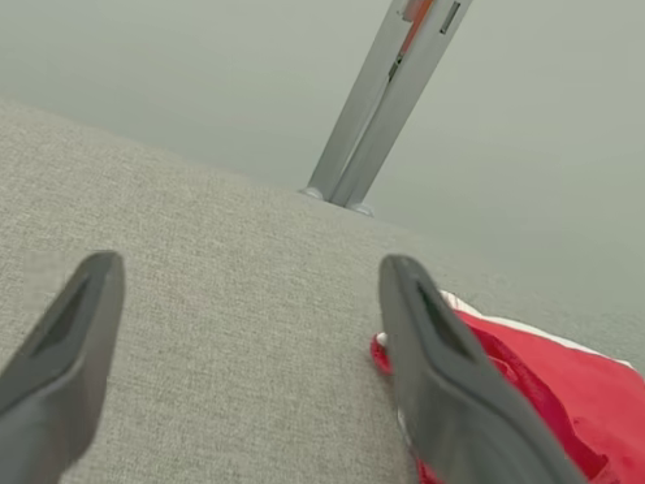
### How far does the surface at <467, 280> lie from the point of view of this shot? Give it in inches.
17.8 inches.

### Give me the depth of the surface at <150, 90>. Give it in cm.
70.6 centimetres.

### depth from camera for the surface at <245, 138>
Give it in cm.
74.9 centimetres.

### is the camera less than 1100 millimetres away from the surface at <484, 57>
Yes.

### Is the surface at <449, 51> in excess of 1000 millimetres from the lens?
No.

